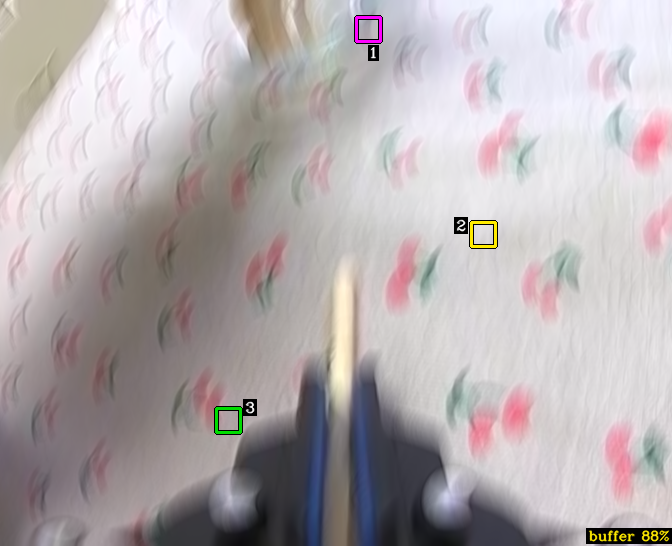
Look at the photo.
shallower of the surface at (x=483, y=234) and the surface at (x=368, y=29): the surface at (x=483, y=234)
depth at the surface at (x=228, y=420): 15 cm
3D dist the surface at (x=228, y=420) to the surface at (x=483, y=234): 8 cm
